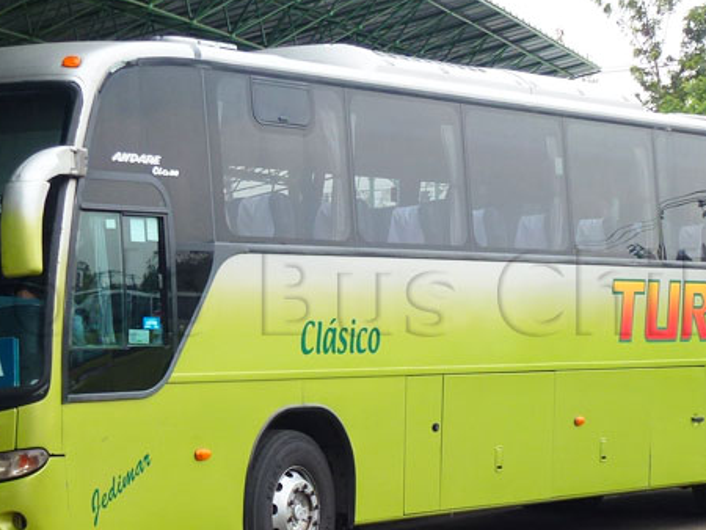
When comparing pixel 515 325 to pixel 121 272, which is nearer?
pixel 121 272

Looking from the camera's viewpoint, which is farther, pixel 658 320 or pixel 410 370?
pixel 658 320

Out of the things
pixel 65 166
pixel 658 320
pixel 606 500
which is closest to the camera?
pixel 65 166

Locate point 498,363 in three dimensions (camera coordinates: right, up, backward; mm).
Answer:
(1090, -738, -14022)

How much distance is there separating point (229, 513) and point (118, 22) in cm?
1922

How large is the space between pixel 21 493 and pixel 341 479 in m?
2.94

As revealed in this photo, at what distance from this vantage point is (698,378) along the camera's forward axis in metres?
16.3

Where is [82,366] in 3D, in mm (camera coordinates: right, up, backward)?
(-1573, -588, -10760)

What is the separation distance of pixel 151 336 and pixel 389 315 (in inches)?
91.5

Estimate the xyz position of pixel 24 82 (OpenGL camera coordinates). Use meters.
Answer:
(-1.95, 1.09, -11.01)

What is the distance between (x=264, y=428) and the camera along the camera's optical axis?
12031 millimetres

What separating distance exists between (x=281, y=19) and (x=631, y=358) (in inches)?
654

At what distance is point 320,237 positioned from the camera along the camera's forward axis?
40.8 ft

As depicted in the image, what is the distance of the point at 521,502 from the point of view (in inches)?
559

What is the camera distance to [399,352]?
516 inches

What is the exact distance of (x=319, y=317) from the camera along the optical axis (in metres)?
12.4

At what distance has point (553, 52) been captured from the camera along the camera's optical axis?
35.7 meters

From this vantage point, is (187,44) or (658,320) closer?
(187,44)

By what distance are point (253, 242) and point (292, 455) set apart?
4.77 ft

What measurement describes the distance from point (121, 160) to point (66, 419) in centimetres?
161

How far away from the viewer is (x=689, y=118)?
1661 centimetres

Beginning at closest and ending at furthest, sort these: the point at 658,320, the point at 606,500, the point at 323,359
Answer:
the point at 323,359 < the point at 658,320 < the point at 606,500

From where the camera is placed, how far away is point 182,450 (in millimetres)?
11389
